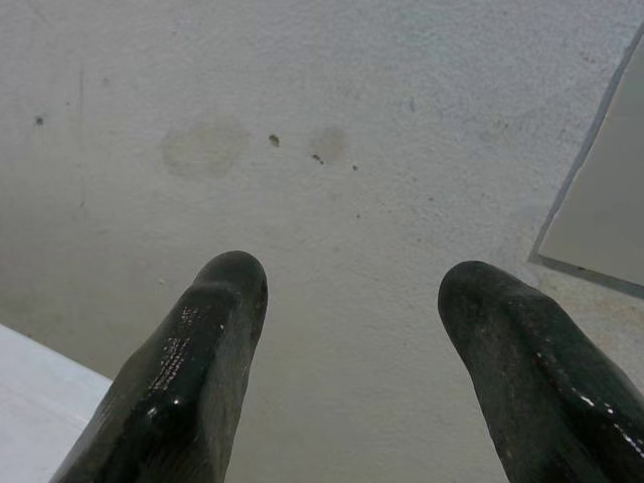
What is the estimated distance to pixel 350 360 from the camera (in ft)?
1.152

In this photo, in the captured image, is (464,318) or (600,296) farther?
(600,296)

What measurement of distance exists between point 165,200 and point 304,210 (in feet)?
0.443

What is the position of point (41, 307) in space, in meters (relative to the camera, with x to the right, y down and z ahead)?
(-0.334, 0.079, 0.488)

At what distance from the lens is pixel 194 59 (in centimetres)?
31.1

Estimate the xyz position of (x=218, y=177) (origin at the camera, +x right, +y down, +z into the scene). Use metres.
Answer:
(-0.086, -0.052, 0.339)

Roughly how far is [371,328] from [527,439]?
0.268 meters

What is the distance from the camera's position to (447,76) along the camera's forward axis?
0.252 metres

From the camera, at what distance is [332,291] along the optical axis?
33.4 centimetres

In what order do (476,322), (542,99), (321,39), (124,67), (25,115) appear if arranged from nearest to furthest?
(476,322)
(542,99)
(321,39)
(124,67)
(25,115)

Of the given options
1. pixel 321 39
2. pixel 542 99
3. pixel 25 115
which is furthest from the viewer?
pixel 25 115

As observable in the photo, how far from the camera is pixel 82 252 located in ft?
1.416

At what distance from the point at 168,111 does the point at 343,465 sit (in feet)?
1.175

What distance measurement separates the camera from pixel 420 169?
0.277 metres

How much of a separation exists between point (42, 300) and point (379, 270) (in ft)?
1.351

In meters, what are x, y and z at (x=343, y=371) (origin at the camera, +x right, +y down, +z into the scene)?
(0.017, 0.114, 0.358)

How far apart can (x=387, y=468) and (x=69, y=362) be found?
28.1 centimetres

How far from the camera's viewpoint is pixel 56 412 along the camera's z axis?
25.1 centimetres

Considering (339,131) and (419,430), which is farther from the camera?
(419,430)

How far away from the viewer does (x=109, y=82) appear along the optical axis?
0.348m

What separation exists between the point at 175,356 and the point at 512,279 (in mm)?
68

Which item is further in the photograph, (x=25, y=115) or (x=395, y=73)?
(x=25, y=115)

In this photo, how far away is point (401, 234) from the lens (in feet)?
0.975
